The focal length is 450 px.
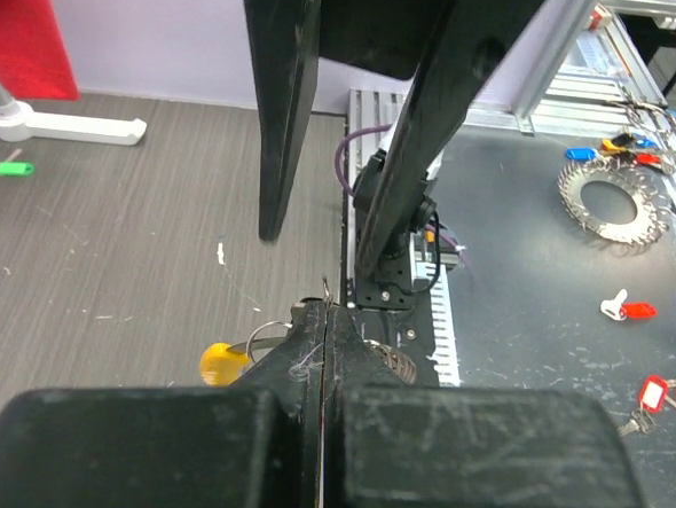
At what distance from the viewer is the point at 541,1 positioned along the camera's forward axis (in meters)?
0.104

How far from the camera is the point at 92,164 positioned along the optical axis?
0.615 metres

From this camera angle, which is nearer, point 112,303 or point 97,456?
point 97,456

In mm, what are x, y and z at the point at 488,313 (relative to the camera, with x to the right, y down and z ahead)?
(185, 73, 552)

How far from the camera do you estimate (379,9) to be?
0.143 m

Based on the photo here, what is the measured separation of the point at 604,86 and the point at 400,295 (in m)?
0.638

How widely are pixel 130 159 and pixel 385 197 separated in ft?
1.919

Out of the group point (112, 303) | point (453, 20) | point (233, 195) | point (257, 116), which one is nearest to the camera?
point (453, 20)

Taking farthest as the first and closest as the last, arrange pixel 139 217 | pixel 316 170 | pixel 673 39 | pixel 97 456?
pixel 673 39 → pixel 316 170 → pixel 139 217 → pixel 97 456

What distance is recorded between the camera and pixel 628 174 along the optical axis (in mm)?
711

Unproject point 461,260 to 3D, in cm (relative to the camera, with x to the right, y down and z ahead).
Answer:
(16.1, 0.9, 59.2)

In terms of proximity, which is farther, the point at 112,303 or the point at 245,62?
the point at 245,62

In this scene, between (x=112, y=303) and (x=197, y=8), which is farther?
(x=197, y=8)

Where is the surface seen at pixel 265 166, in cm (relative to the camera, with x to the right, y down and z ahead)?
(-2.3, -2.7, 14.1)

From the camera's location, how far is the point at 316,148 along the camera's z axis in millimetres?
680

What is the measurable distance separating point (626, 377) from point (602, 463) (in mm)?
598

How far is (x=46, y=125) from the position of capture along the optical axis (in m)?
0.623

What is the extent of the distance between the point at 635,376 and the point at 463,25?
55.7 cm

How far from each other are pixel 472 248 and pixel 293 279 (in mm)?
244

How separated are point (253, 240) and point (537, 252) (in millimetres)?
382

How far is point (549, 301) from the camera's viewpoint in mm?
572

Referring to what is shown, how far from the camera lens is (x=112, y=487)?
0.100ft

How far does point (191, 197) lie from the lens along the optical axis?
602 mm
